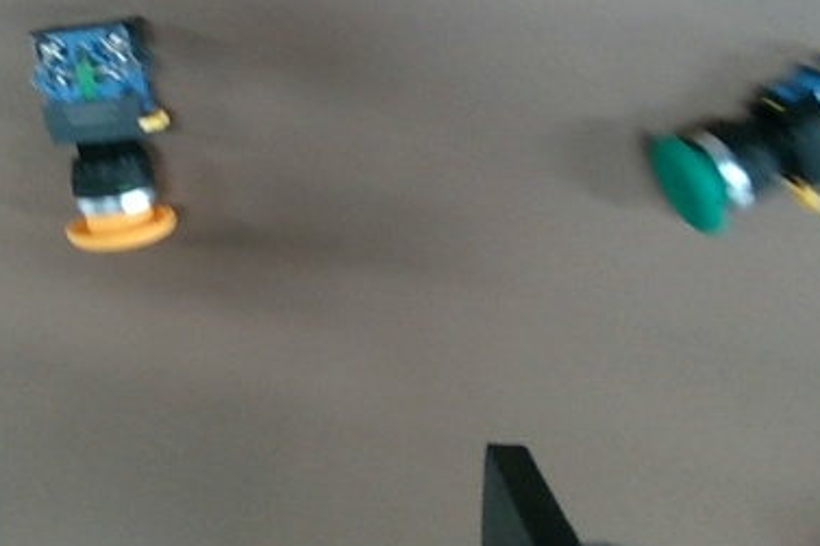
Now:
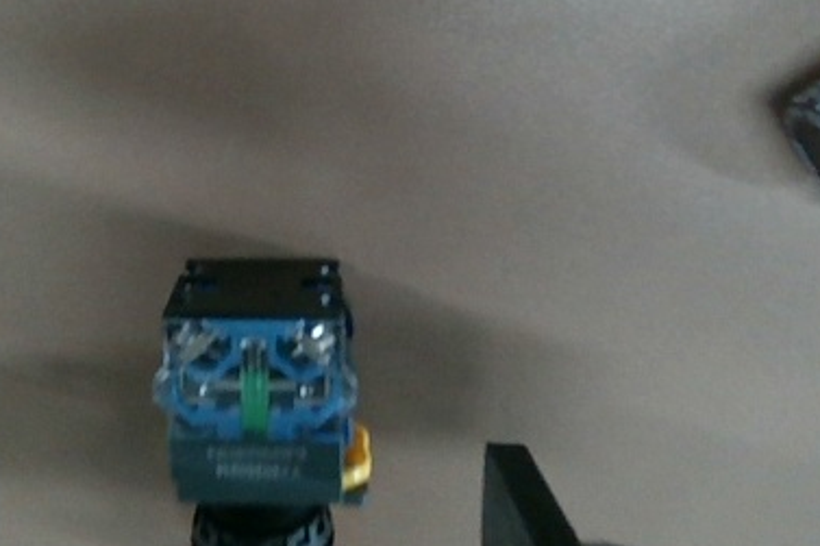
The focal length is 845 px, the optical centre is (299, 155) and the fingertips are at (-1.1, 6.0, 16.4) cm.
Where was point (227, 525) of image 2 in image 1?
[84, 156]
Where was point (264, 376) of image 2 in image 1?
[89, 64]
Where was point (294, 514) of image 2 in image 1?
[119, 146]
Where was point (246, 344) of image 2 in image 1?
[75, 47]
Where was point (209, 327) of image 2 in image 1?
[54, 38]
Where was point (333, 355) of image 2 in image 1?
[125, 49]
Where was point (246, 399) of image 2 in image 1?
[81, 78]
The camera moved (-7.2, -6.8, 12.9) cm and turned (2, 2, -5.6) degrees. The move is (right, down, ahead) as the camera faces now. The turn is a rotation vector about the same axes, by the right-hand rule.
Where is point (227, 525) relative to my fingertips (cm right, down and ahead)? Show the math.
In image 1: (84, 156)
Lens distortion: small
Without the rotation = (84, 156) rotated by (-2, -2, 5.6) degrees = (52, 163)
Disparity in y = 163 - 525 = -362 px
Pixels from centre = 163 - 155 = 8 px
Depth = (focal length · move down - pixels from centre · move ahead) / disparity = (845 · (-6.8) - 8 · 12.9) / (-362) = (-5746 - 103.2) / (-362) = -5849.2 / (-362) = 16.2 cm
Right of the camera = (x - centre x) · depth / focal length = (227 - 299) · 16.2 / 845 = -1.4 cm
Down from the camera = (y - centre y) · depth / focal length = (525 - 155) · 16.2 / 845 = 7.1 cm
Offset = (right, down, depth) - fingertips = (-1.4, 7.1, 16.2) - (-1.1, 6.0, 16.4) = (-0.3, 1.1, -0.2) cm
Between the fingers? maybe
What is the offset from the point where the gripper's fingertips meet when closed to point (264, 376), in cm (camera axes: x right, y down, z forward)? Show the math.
In image 1: (89, 64)
Lens distortion: small
Without the rotation = (89, 64) rotated by (-2, -2, 5.6) degrees = (67, 71)
Disparity in y = 71 - 376 = -305 px
Pixels from centre = 71 - 155 = -84 px
Depth = (focal length · move down - pixels from centre · move ahead) / disparity = (845 · (-6.8) - (-84) · 12.9) / (-305) = (-5746 - (-1083.6)) / (-305) = -4662.4 / (-305) = 15.3 cm
Right of the camera = (x - centre x) · depth / focal length = (264 - 299) · 15.3 / 845 = -0.6 cm
Down from the camera = (y - centre y) · depth / focal length = (376 - 155) · 15.3 / 845 = 4.0 cm
Offset = (right, down, depth) - fingertips = (-0.6, 4.0, 15.3) - (-1.1, 6.0, 16.4) = (0.5, -2.0, -1.1) cm
Between the fingers? no
